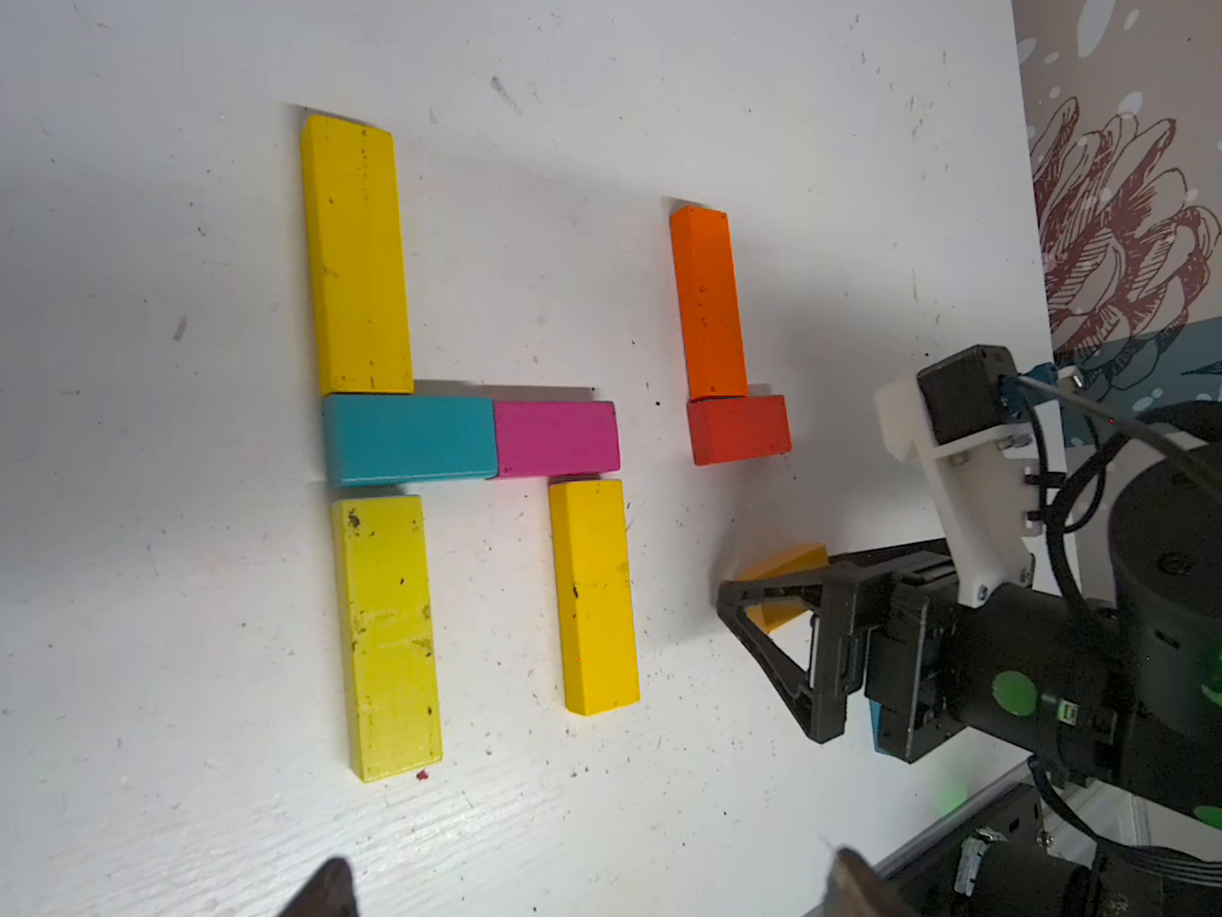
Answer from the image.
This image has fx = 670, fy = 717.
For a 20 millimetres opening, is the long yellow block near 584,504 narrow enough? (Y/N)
N
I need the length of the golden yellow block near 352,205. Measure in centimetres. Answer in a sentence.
The real-world length of the golden yellow block near 352,205 comes to approximately 8.8 centimetres.
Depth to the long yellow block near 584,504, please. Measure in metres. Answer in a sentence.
The distance from the camera to the long yellow block near 584,504 is 0.275 metres.
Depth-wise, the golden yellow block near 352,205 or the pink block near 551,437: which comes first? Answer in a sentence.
Of the two, the golden yellow block near 352,205 and the pink block near 551,437, the one nearest the camera is the golden yellow block.
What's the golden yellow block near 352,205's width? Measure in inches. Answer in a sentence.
Width-wise, the golden yellow block near 352,205 comes in at 1.2 inches.
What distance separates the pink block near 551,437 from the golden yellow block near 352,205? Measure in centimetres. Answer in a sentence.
The distance of the pink block near 551,437 from the golden yellow block near 352,205 is about 10.5 centimetres.
